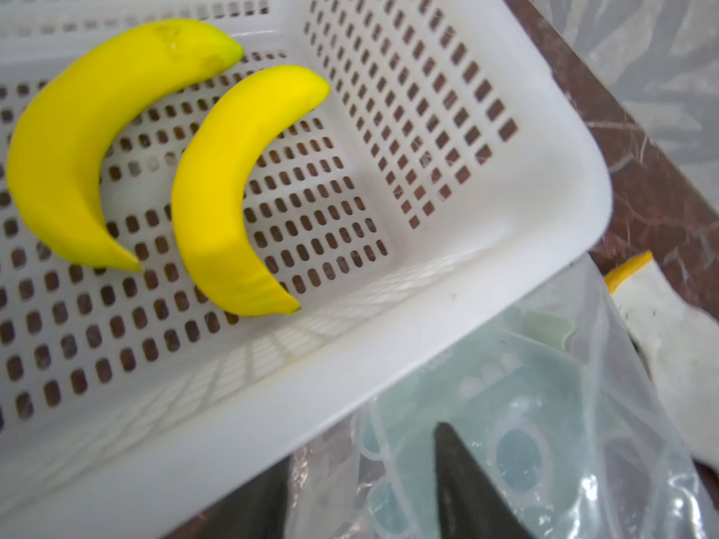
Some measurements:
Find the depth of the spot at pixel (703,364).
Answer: ~216mm
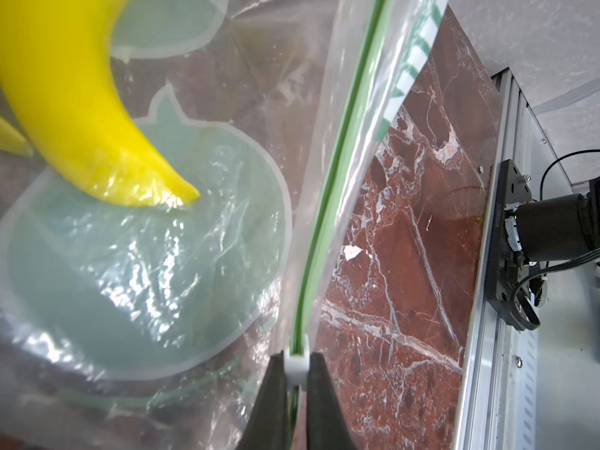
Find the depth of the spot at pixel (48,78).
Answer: ~80mm
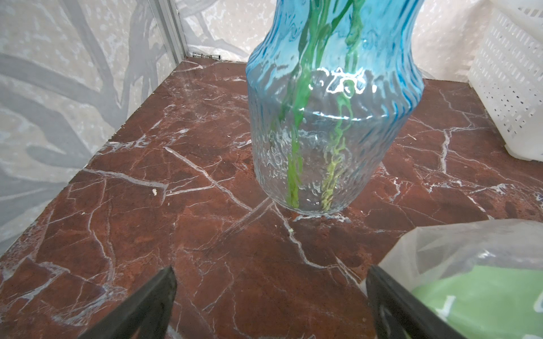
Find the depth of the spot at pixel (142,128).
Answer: ~261mm
